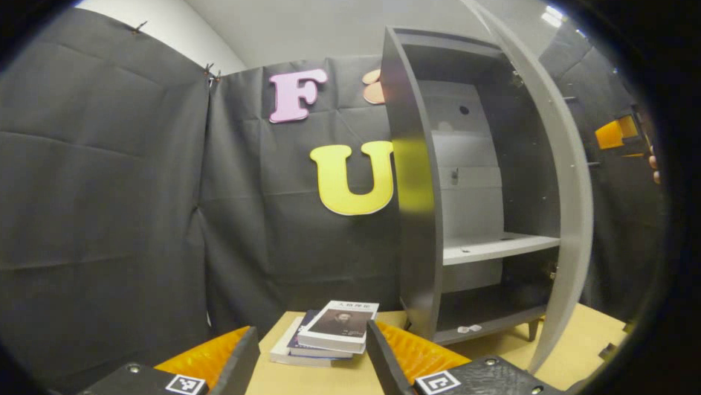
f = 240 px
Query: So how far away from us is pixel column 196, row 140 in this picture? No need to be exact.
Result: 86 centimetres
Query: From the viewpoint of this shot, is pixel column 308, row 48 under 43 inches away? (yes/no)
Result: no
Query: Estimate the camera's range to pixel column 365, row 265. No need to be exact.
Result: 94 centimetres
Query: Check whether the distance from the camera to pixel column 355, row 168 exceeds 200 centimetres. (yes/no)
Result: no
